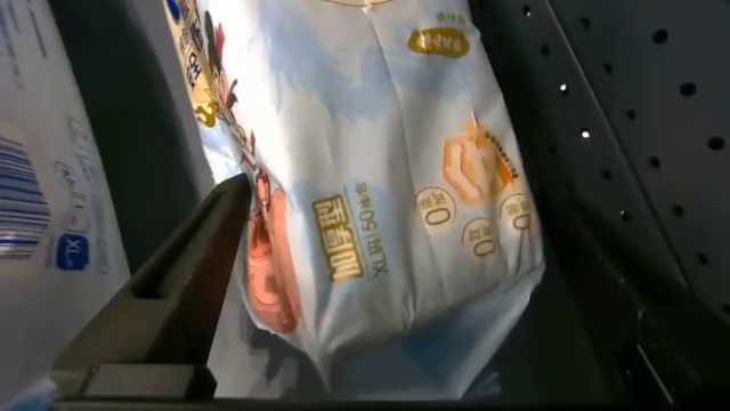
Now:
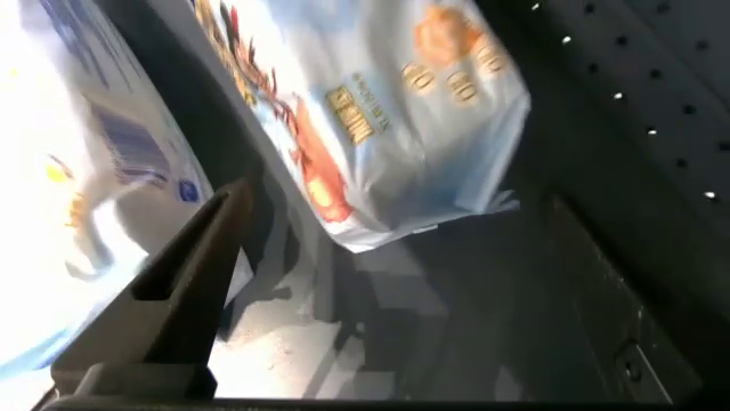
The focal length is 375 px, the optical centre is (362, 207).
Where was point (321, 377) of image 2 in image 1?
out of view
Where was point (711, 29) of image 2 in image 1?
[701, 192]
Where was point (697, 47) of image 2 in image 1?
[682, 203]
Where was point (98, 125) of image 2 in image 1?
out of view
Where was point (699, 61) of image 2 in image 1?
[681, 217]
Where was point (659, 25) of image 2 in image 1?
[655, 169]
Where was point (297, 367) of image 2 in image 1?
out of view
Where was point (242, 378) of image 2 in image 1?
out of view
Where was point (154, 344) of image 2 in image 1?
on the gripper
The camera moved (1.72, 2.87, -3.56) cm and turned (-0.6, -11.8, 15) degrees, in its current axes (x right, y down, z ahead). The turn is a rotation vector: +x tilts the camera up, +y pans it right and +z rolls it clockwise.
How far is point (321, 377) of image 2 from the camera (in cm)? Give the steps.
Same point in image 1: out of view, so can't triangulate
Depth by eye ≈ 17.9 cm
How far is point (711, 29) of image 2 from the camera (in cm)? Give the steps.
Same point in image 1: (701, 192)
Lens distortion: small
With the camera's turn undone = (701, 192) rotated by (0.6, 11.8, -15) degrees = (854, 62)
Shift in x = 854 − 711 = 143 px
Pixels from centre = 854 − 362 = 492 px
Depth = (focal length × move right − pixels from centre × move ahead) ÷ shift = (375 × 1.72 − 492 × (-3.56)) ÷ 143 = (645 − (-1751.52)) ÷ 143 = 2396.52 ÷ 143 = 16.8 cm
